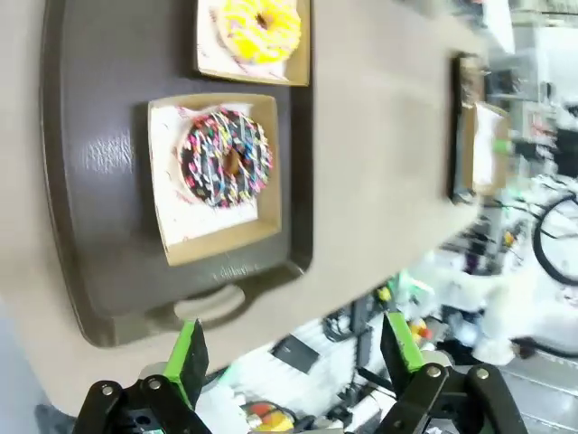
* **depth to the sprinkled donut near (226, 157):** 292 mm
* **direct distance the yellow donut near (261, 26)–the sprinkled donut near (226, 157):** 137 mm
* **camera depth of the yellow donut near (261, 26):** 281 mm
* **nearest pick (the spot at pixel (69, 333), the spot at pixel (321, 108)):** the spot at pixel (69, 333)
* **the spot at pixel (247, 141) / the spot at pixel (210, 243) distance:** 105 mm
* **lens-to-spot at pixel (210, 243) distance:** 317 mm
* **farther one between the spot at pixel (268, 225) and the spot at pixel (247, 141):** the spot at pixel (268, 225)
* **line length the spot at pixel (69, 333) to the spot at pixel (321, 108):** 393 mm
